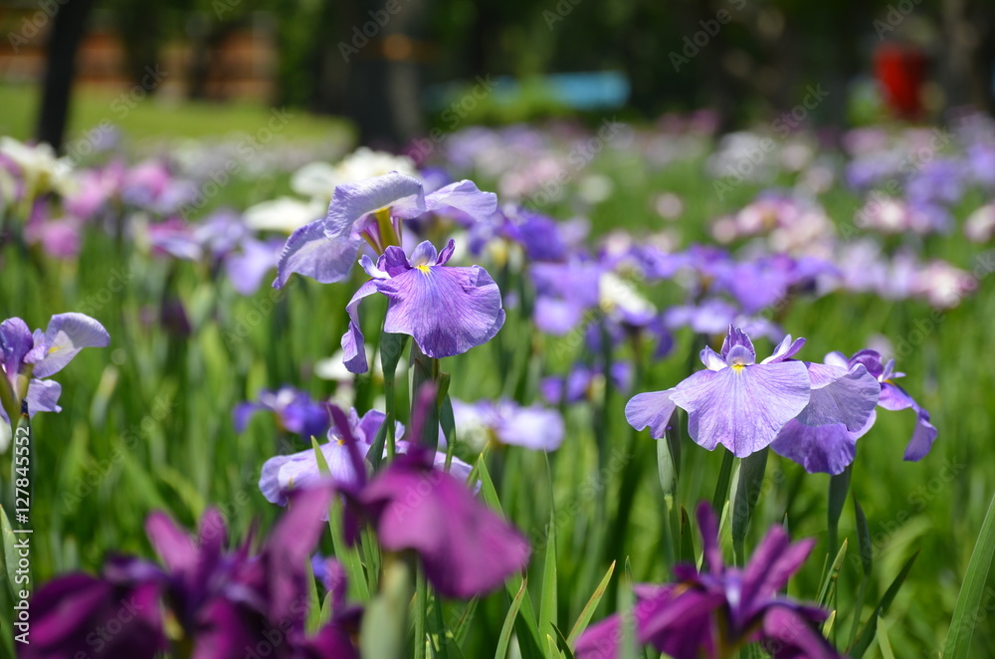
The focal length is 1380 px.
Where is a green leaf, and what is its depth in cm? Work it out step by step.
Position in the image: (590, 606)
Edge pixels: (570, 643), (614, 561)
Span in the image = sqrt((614 - 570)**2 + (643 - 561)**2) = 93 px
Actual span ~ 5.4 cm
Depth = focal length * actual span / span in the image = 1380 * 5.4 / 93 = 80.1 cm
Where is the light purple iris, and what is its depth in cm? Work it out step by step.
Position in the image: (370, 222)
Edge pixels: (281, 258), (472, 182)
Span in the image = sqrt((472 - 281)**2 + (258 - 182)**2) = 206 px
Actual span ~ 12.7 cm
Depth = focal length * actual span / span in the image = 1380 * 12.7 / 206 = 85.1 cm
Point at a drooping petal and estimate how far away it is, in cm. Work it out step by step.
Position in the image: (443, 529)
Edge pixels: (377, 479), (508, 574)
Span in the image = sqrt((508 - 377)**2 + (574 - 479)**2) = 162 px
Actual span ~ 6.7 cm
Depth = focal length * actual span / span in the image = 1380 * 6.7 / 162 = 57.1 cm
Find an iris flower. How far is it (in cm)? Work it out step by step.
Position in the image: (759, 397)
Edge pixels: (626, 407), (879, 387)
Span in the image = sqrt((879 - 626)**2 + (407 - 387)**2) = 254 px
Actual span ~ 13.9 cm
Depth = focal length * actual span / span in the image = 1380 * 13.9 / 254 = 75.5 cm
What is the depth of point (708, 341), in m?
1.284
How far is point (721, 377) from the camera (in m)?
0.767
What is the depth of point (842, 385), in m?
0.764
